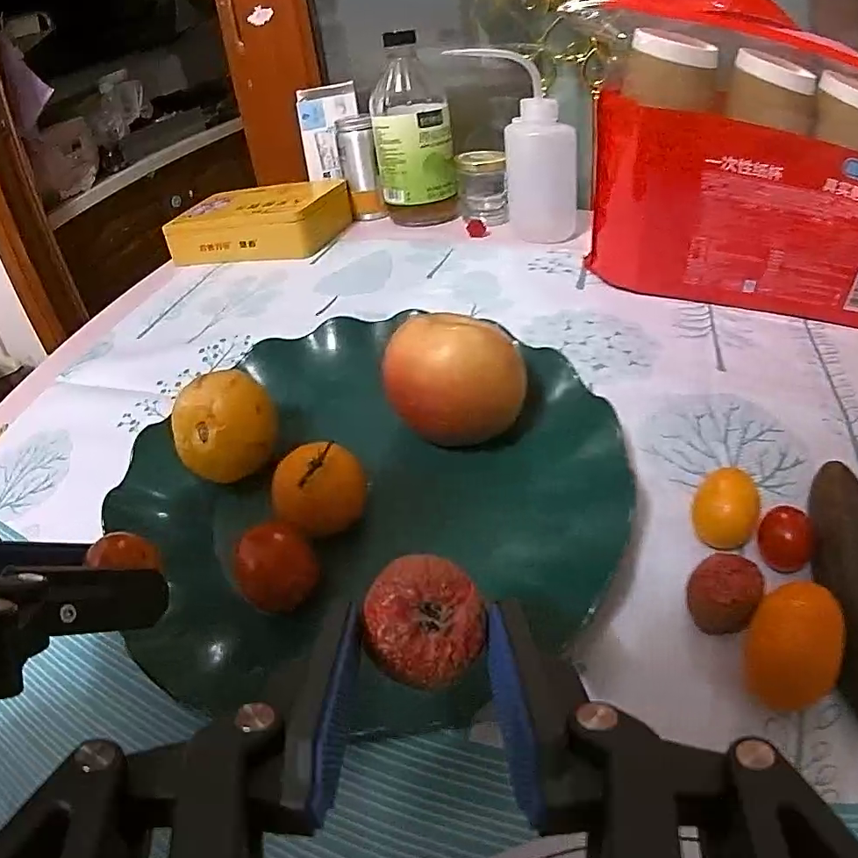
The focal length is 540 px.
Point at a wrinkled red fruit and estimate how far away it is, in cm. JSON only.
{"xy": [423, 619], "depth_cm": 11.5}
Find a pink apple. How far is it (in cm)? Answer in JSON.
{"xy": [454, 378], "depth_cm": 22.3}
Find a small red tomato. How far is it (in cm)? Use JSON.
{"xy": [785, 539], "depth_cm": 18.5}
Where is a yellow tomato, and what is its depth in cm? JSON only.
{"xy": [725, 505], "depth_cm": 19.4}
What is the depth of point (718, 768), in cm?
6.7
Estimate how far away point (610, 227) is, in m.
0.34
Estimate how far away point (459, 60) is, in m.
0.38
